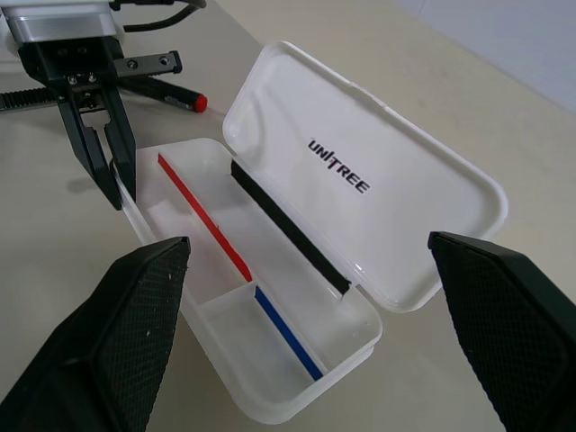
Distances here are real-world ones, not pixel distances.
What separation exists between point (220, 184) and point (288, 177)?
0.053m

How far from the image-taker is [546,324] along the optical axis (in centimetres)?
5.9

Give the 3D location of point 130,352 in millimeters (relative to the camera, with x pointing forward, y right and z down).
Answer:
(65, -28, 25)

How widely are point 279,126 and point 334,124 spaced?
0.152 ft

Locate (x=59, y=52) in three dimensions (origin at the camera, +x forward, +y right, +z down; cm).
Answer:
(19.0, -12.1, -8.8)

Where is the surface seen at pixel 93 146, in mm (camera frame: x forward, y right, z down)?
(211, -114, -42)

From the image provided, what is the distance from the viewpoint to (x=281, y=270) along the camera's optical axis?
227 mm

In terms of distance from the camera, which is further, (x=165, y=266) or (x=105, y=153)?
(x=105, y=153)

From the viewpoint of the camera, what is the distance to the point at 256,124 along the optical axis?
272mm

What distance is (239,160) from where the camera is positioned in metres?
0.277

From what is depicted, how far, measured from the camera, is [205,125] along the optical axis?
32.7 centimetres

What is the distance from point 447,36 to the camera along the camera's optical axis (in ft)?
2.026

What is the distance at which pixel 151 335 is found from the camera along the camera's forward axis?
7.4cm

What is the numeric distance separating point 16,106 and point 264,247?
0.774 feet

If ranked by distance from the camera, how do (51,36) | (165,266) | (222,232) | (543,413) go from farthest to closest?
(222,232), (51,36), (165,266), (543,413)

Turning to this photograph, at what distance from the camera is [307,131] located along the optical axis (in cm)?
24.6

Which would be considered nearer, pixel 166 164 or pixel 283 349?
pixel 283 349

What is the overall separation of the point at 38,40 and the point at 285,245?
17.7cm

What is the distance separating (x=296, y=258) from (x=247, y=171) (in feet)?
0.253

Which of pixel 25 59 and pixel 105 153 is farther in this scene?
pixel 105 153

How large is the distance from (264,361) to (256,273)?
0.180 ft

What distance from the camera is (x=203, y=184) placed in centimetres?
26.6

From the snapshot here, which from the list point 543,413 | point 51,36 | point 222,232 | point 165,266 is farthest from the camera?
point 222,232
